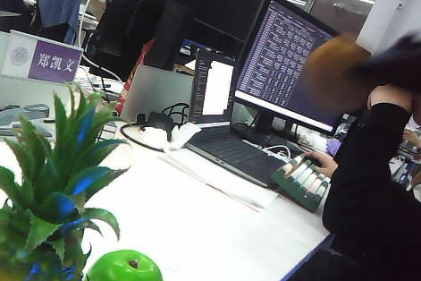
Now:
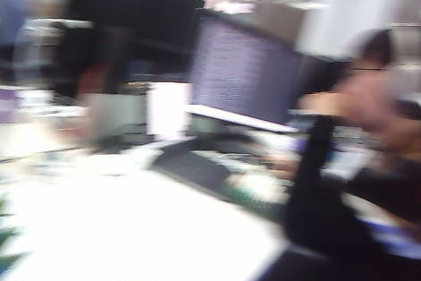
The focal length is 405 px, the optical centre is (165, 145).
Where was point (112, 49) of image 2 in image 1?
[165, 25]
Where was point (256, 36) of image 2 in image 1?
[314, 26]
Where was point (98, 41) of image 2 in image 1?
[152, 15]
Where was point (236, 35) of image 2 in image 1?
[293, 23]
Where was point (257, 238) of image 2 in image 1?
[303, 227]
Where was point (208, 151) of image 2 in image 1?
[253, 142]
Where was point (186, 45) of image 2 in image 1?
[237, 31]
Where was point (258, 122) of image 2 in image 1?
[305, 117]
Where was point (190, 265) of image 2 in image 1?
[236, 241]
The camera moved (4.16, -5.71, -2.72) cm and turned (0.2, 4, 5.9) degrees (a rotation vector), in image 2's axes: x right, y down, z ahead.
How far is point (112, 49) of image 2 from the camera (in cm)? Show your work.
Same point in image 1: (165, 25)
Lens distortion: small
Corrected for the turn = (165, 25) rotated by (-0.2, -4, -5.9) degrees = (124, 28)
Parallax in y = 28 - 49 = -21 px
Pixels from centre = 28 - 145 = -117 px
Depth = (focal length · move down - pixels from centre · move ahead) / parallax = (405 · (-5.71) - (-117) · (-2.72)) / (-21) = (-2312.55 - 318.24) / (-21) = -2630.79 / (-21) = 125.3 cm
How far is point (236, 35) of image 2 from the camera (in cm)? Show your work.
Same point in image 1: (293, 23)
Lens distortion: small
Corrected for the turn = (293, 23) rotated by (-0.2, -4, -5.9) degrees = (250, 16)
Parallax in y = 16 - 35 = -19 px
Pixels from centre = 16 - 145 = -129 px
Depth = (focal length · move down - pixels from centre · move ahead) / parallax = (405 · (-5.71) - (-129) · (-2.72)) / (-19) = (-2312.55 - 350.88) / (-19) = -2663.43 / (-19) = 140.2 cm
